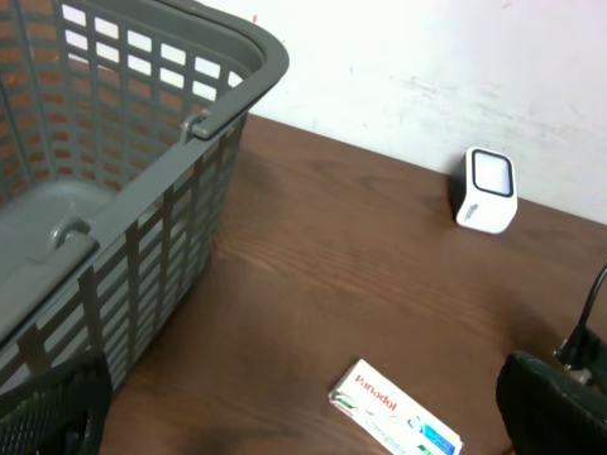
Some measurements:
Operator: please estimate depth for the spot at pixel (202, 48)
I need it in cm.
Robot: Approx. 35.5 cm.
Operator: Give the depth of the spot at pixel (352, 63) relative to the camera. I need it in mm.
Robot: Approx. 675 mm.
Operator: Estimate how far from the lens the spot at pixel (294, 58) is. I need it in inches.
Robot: Approx. 27.1 in.
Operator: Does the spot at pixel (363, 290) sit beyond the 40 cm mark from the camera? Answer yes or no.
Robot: Yes.
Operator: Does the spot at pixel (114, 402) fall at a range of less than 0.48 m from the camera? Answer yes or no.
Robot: Yes.
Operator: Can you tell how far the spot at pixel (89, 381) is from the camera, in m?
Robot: Approx. 0.090 m.
